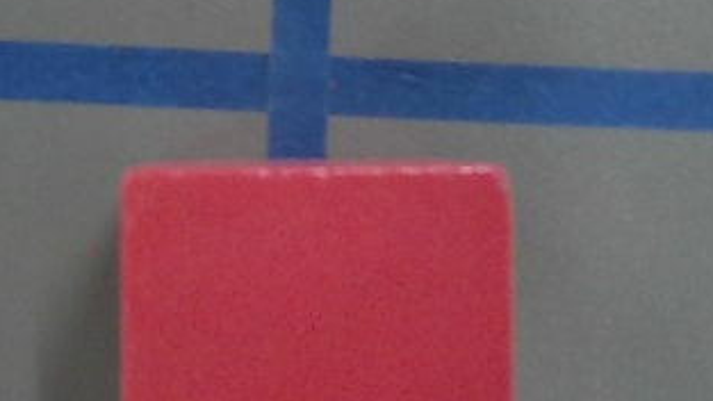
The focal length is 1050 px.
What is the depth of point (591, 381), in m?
0.182
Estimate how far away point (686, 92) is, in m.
0.181
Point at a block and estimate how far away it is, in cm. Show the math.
Pixel: (320, 308)
Endpoints: (124, 369), (512, 365)
Size in pixels = sqrt((512 - 124)^2 + (369 - 365)^2) = 388 px
Real size: about 5.0 cm
Depth = focal length * real size / size in pixels = 1050 * 5.0 / 388 = 13.5 cm
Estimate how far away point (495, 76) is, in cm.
18.1
